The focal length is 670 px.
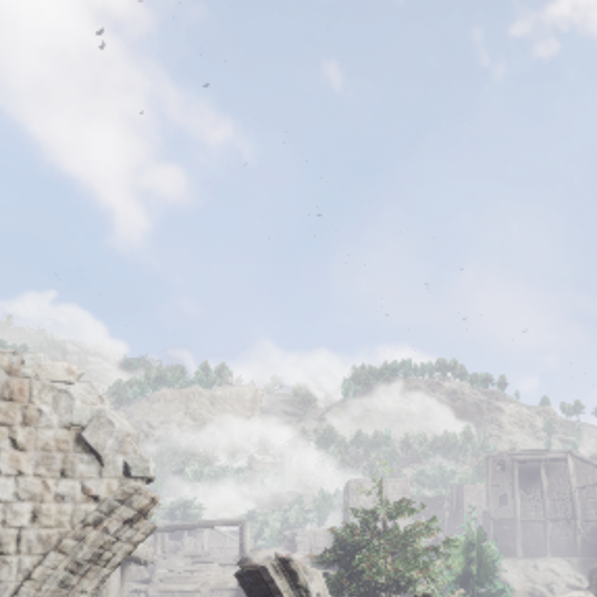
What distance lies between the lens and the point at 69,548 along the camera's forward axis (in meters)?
8.03

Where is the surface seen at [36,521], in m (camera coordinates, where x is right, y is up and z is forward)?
(-2.98, -2.68, 8.28)

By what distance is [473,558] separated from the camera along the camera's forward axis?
2501 centimetres

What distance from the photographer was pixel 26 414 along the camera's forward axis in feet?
28.7

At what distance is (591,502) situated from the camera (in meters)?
50.3

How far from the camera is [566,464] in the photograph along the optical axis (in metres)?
50.5

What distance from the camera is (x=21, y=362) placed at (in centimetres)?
897

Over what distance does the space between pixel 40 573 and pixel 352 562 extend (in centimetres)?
1009

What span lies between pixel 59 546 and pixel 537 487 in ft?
170

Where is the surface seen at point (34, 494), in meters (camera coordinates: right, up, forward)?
(-3.03, -2.39, 8.39)

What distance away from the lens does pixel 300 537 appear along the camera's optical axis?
61830mm

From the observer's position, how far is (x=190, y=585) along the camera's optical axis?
112 feet

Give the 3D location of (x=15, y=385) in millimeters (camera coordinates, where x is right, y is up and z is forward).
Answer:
(-3331, -1154, 8846)

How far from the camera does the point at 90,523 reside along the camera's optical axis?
322 inches

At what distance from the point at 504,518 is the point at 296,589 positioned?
48302mm

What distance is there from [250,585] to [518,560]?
44.0 metres
